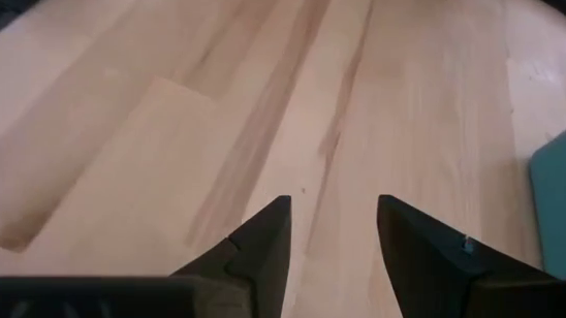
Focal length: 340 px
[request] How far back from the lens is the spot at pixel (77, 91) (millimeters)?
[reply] 219 mm
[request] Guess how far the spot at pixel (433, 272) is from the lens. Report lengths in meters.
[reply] 0.070 m
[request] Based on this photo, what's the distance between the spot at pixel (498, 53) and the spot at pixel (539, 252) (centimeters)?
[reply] 25.4 cm
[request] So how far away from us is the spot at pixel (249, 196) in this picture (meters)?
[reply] 0.223 m
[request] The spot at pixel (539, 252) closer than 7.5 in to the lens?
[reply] no
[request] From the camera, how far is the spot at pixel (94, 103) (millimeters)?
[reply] 219 mm
